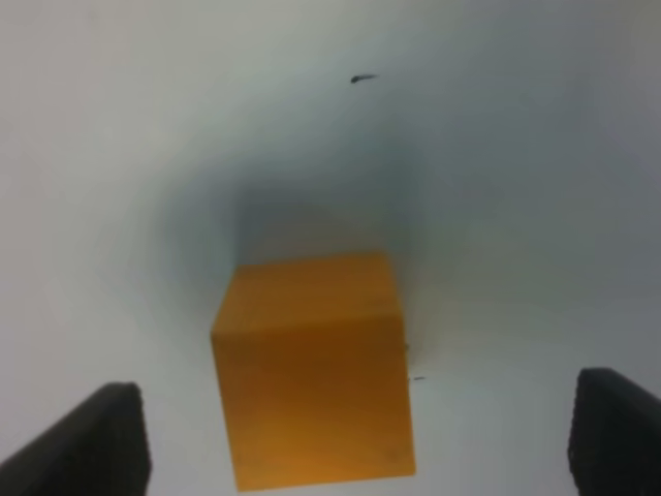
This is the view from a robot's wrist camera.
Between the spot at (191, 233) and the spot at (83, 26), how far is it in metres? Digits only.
0.048
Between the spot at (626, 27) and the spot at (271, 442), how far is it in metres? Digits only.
0.113
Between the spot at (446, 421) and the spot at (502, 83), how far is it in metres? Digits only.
0.082
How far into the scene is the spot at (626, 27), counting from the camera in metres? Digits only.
0.135
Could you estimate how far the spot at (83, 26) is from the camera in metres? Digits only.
0.131
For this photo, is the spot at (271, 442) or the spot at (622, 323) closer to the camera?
spot at (271, 442)
